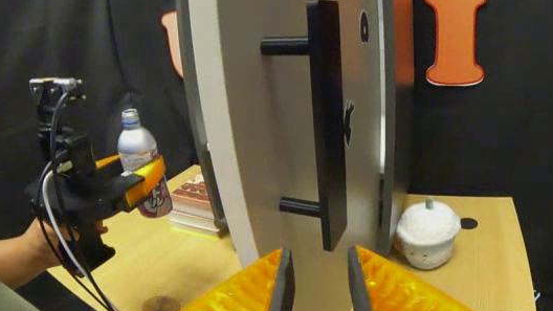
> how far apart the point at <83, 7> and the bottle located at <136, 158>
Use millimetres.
Roughly 960 mm
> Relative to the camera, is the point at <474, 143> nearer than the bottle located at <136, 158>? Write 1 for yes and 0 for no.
0
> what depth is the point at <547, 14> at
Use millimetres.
Roughly 541 mm
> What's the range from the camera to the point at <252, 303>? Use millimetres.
Roughly 111 mm
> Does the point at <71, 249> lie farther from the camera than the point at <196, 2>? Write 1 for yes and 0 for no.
1
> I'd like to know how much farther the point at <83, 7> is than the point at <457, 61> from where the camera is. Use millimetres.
Roughly 278 mm
